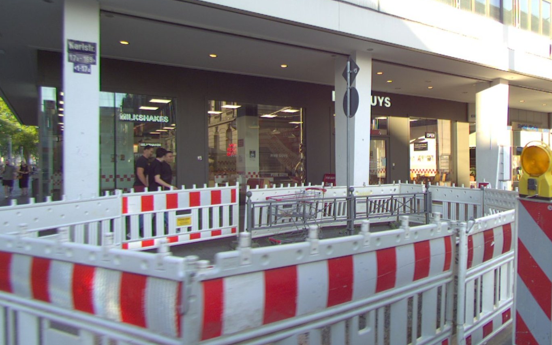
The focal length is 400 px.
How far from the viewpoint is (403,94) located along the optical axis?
15.1 metres

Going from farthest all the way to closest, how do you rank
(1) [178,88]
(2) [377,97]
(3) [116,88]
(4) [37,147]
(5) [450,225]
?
(2) [377,97], (1) [178,88], (3) [116,88], (4) [37,147], (5) [450,225]

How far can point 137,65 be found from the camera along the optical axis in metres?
10.7

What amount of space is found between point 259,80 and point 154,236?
18.5 feet

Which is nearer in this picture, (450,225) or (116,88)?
(450,225)

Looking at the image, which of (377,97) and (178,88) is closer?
(178,88)

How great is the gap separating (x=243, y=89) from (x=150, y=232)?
4843 millimetres

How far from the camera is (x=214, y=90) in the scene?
1160 centimetres

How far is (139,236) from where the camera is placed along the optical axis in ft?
29.2

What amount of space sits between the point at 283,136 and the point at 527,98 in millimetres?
13167

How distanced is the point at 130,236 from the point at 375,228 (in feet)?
17.5

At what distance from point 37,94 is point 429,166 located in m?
15.9

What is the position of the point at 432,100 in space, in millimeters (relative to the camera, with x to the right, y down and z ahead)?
(6440, -2845, 15975)

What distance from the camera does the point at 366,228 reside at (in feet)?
30.5

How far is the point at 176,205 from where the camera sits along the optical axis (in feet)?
23.0

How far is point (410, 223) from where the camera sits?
29.6 feet

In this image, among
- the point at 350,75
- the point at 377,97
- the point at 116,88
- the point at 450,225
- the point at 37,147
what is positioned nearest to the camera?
the point at 350,75

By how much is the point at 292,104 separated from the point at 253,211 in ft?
21.2

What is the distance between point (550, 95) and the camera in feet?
52.0

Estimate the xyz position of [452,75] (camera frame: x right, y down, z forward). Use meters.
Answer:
(5.61, -2.95, 12.24)

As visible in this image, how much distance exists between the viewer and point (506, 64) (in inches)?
426

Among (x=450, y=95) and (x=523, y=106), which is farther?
(x=523, y=106)

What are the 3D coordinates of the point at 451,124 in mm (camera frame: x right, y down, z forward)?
(9459, -2483, 20829)
